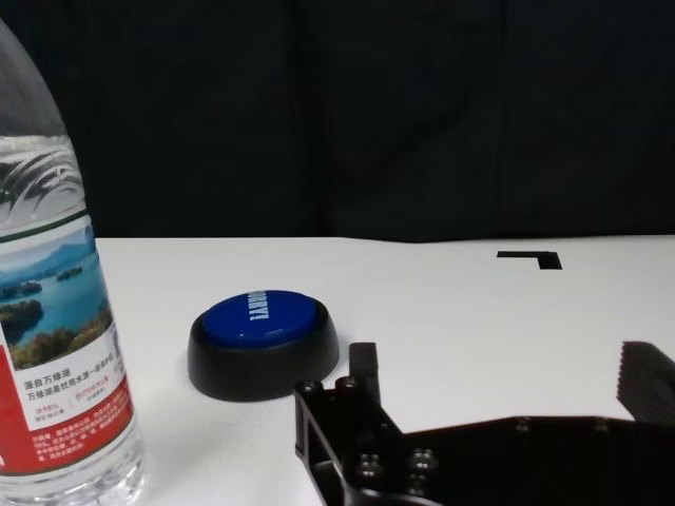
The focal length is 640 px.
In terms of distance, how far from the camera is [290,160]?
0.593 meters

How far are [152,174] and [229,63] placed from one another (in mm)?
132

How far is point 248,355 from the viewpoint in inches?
12.93

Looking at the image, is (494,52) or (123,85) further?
(123,85)

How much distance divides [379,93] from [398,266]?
0.145m

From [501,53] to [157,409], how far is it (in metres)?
0.361

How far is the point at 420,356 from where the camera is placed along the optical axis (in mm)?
371

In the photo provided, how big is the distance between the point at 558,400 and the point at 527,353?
0.050m

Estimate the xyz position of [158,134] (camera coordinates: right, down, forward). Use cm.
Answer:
(-17.2, -11.6, 58.7)

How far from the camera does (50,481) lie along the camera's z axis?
0.781ft

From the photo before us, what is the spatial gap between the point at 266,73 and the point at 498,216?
0.236 metres

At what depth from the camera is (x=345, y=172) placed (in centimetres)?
57.7

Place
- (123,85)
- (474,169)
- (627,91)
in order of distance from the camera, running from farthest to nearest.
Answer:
(123,85) > (474,169) > (627,91)

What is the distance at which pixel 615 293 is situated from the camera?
43.7 cm

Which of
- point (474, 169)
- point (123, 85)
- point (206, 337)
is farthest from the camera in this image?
point (123, 85)

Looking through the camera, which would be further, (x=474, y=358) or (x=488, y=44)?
(x=488, y=44)

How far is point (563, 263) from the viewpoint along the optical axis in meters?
0.498

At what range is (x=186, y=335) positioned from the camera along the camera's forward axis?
1.378 ft

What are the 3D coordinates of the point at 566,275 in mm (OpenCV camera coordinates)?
(162, 10, 473)

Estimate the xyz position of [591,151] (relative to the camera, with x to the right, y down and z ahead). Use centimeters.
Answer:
(19.4, -8.8, 51.0)

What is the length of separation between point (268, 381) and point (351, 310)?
0.122 metres

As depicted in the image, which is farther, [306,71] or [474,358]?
[306,71]

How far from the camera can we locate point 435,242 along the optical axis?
566 mm
